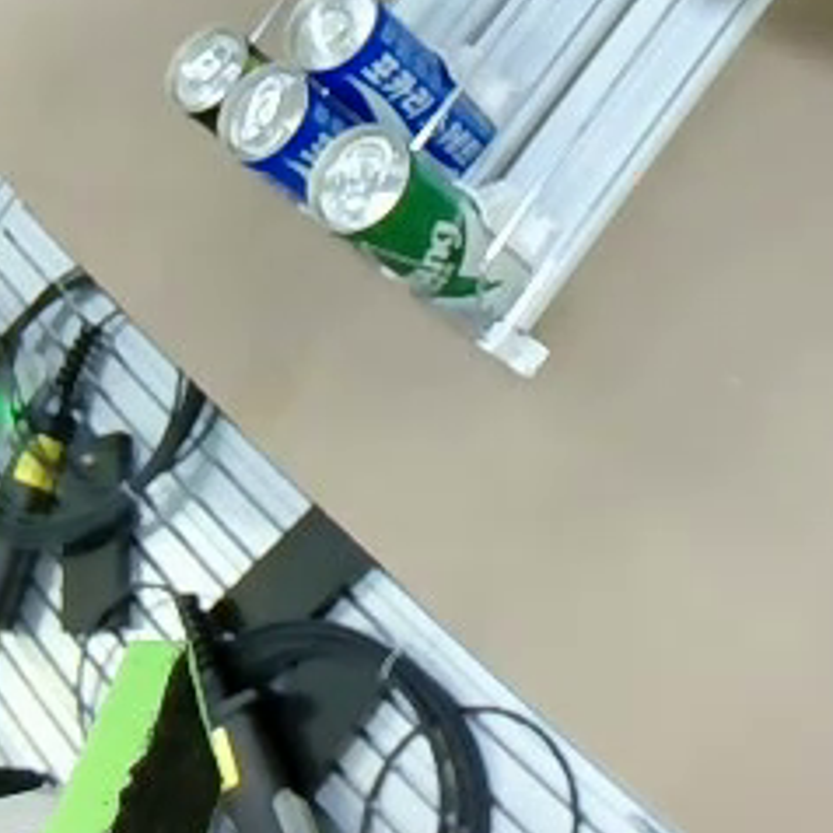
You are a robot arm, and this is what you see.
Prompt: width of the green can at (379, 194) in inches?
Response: Just about 1.9 inches.

